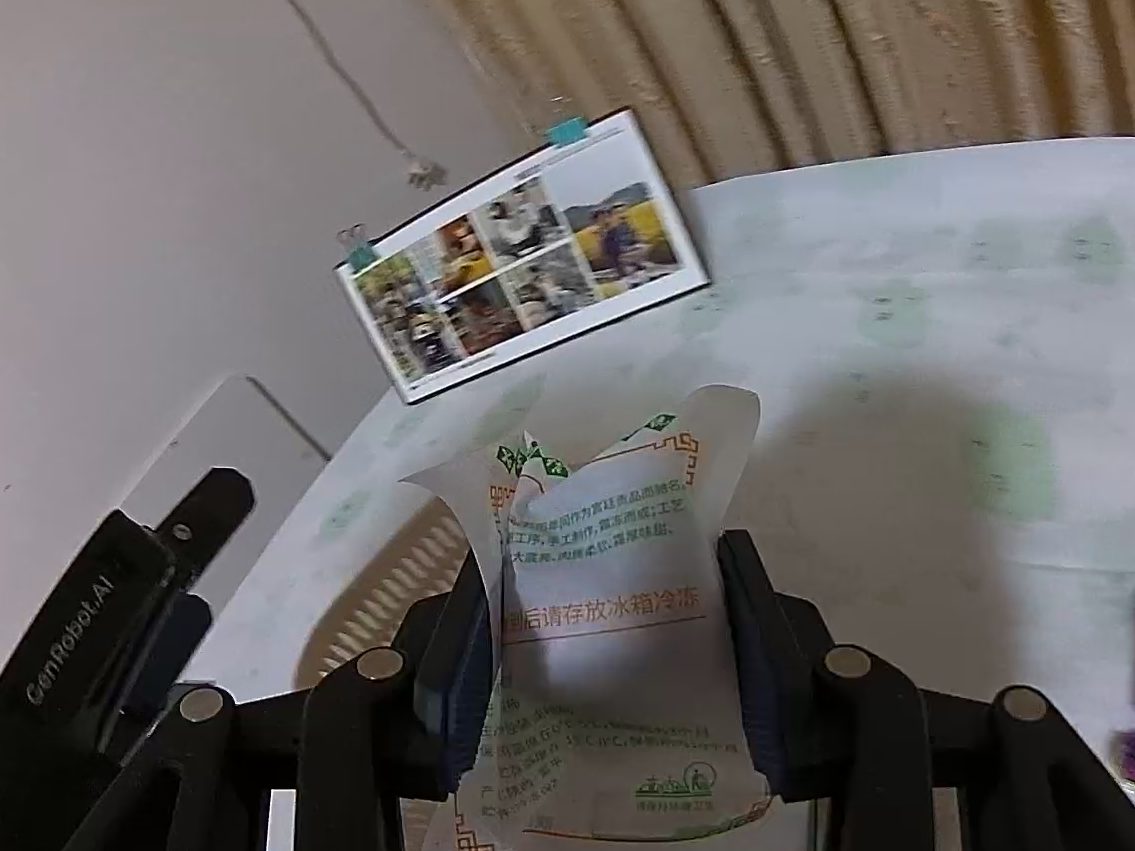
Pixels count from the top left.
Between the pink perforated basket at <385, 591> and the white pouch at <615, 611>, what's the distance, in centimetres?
About 19.9 cm
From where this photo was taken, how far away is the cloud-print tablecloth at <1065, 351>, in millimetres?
About 241 mm
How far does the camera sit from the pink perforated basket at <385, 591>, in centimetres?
About 26.4 cm
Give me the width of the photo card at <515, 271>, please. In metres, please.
About 0.138 m
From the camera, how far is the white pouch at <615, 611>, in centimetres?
About 10.5 cm
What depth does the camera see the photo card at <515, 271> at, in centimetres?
About 46.7 cm
